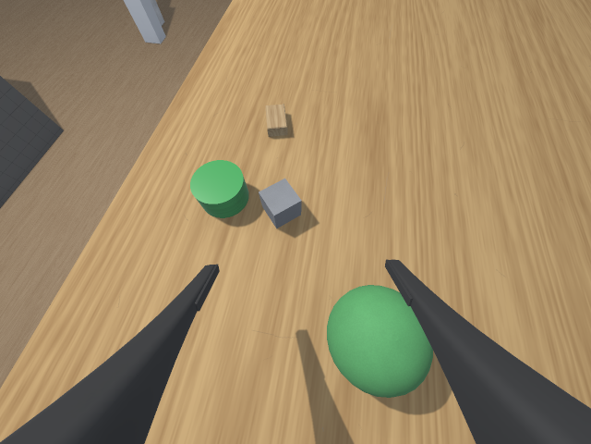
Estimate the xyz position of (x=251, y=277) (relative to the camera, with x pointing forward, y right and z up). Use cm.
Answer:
(20.8, -3.9, -4.9)

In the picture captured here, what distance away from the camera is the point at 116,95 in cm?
138.8

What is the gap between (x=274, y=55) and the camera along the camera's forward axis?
0.34 metres

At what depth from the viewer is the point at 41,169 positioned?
116.1cm

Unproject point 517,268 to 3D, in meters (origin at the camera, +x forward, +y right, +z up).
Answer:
(0.210, 0.200, -0.042)

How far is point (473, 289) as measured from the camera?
0.20 metres

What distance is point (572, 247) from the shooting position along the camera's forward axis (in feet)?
0.72

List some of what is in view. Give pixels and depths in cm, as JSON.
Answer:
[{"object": "ball", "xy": [378, 341], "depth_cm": 12.8}, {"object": "block", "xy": [281, 203], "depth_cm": 20.7}, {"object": "cylinder", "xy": [220, 189], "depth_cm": 21.4}]

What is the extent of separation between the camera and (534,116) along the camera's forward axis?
290 millimetres

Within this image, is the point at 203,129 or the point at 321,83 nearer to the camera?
the point at 203,129

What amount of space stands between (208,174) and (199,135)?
0.09 m

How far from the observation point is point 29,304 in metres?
0.89

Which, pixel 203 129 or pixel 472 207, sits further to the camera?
pixel 203 129

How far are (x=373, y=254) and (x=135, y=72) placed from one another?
1933mm

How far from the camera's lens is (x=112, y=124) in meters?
1.29

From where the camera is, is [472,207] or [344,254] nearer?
[344,254]

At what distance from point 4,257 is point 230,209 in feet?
4.54

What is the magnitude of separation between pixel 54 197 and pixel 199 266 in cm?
137.2
